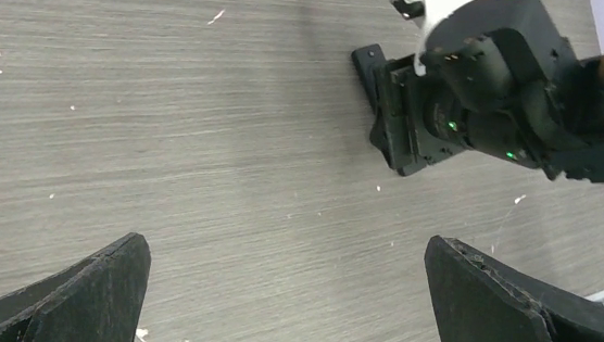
Pixel <172, 229> from pixel <369, 226>, distance (inches)? Format: JSON
Answer:
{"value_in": 8.2}
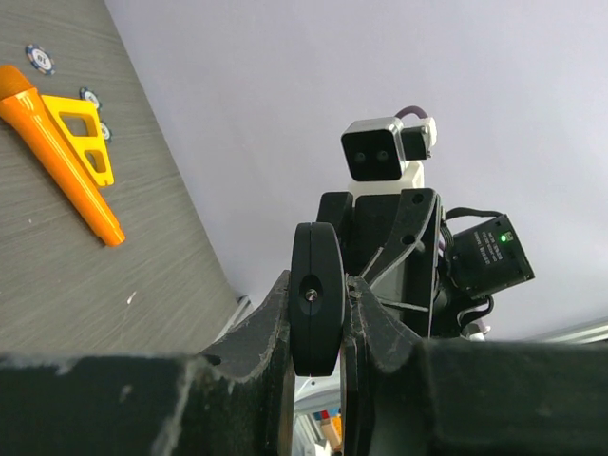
Pixel <0, 93> from pixel <87, 234>, distance (inches)? Format: JSON
Answer:
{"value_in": 7.2}
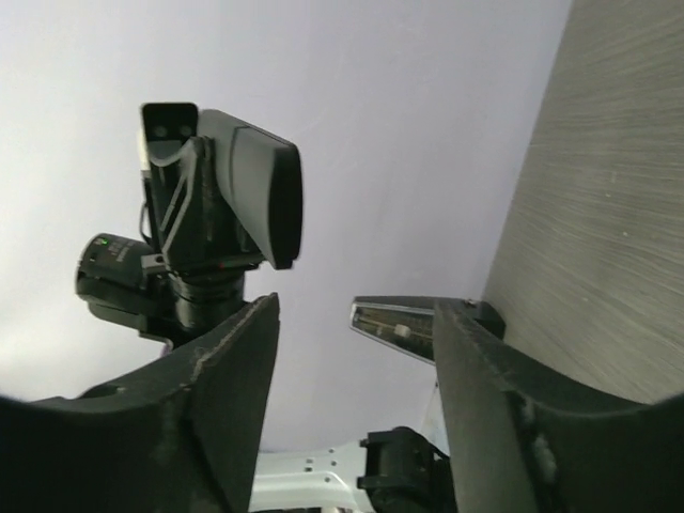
Pixel <646, 84> from pixel <298, 280>, distance (inches)? Format: JSON
Answer:
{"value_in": 21.8}
